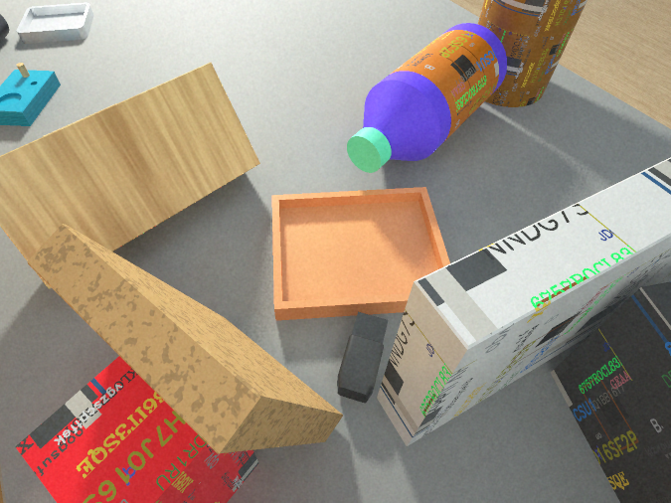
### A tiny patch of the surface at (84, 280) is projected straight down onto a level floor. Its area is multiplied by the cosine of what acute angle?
19 deg

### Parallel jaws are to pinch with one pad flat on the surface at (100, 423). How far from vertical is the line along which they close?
0 deg

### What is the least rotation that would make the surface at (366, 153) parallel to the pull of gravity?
0 deg

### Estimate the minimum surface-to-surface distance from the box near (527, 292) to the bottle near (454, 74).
128 millimeters

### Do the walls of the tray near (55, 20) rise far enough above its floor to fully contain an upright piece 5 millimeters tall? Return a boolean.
True

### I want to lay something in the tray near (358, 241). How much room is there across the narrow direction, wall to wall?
83 millimeters

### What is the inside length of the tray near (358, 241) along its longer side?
103 millimeters

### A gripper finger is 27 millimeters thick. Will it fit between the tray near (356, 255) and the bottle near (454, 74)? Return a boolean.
False

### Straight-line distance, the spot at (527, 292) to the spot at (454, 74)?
231 millimeters

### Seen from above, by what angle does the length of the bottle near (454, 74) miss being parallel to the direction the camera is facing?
35 deg

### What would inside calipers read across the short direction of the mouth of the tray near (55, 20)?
53 millimeters

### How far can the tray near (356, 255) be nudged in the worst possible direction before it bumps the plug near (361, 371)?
5 millimeters

